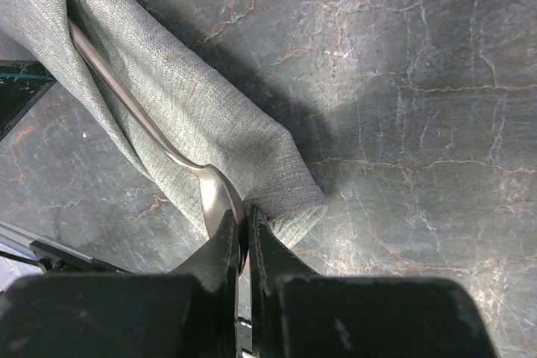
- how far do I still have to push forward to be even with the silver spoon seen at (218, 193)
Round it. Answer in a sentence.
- Along where the gripper points, the separation between its tips and the silver spoon seen at (218, 193) is 1 centimeter.
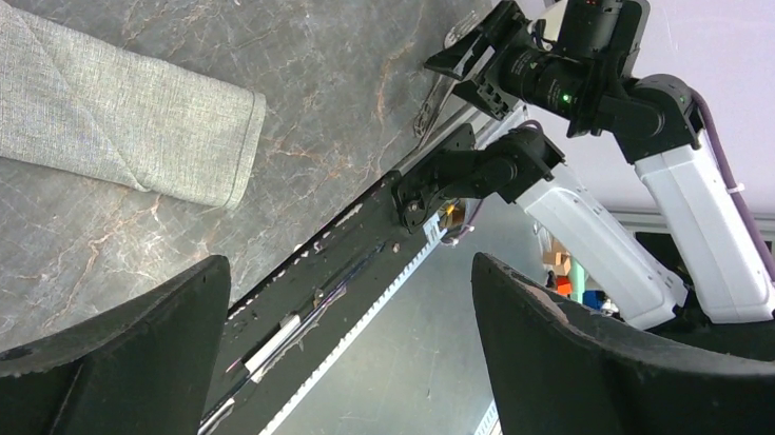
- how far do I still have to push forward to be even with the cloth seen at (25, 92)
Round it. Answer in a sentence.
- Along where the gripper points, the separation between its tips and the cloth seen at (25, 92) is 13 centimeters.
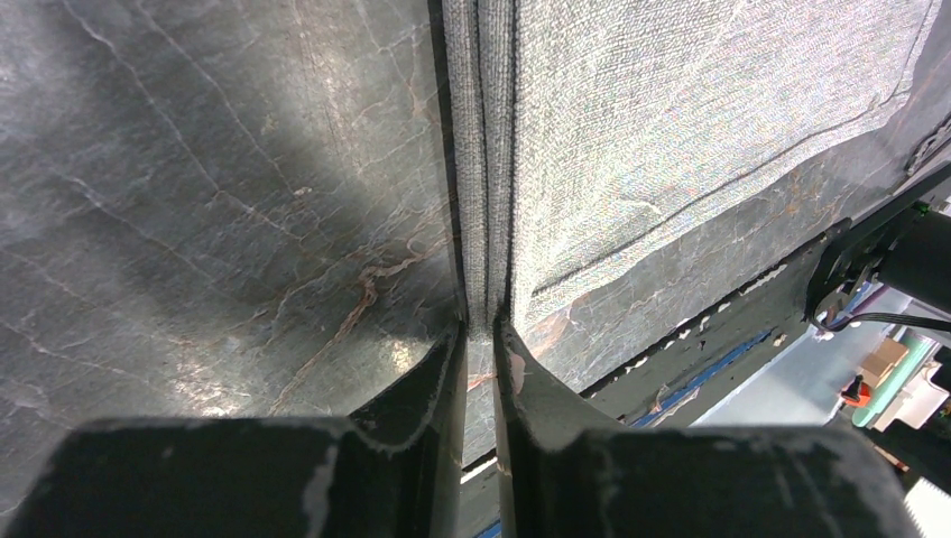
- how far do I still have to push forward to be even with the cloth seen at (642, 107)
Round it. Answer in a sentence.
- Along where the gripper points, the separation between its tips and the cloth seen at (642, 107) is 5 centimeters.
